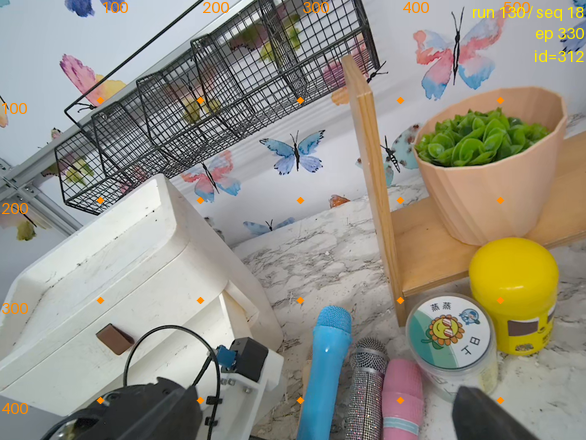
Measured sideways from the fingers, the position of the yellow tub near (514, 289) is 18 centimetres to the right.
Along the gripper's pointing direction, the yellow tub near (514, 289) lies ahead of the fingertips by 15 centimetres.
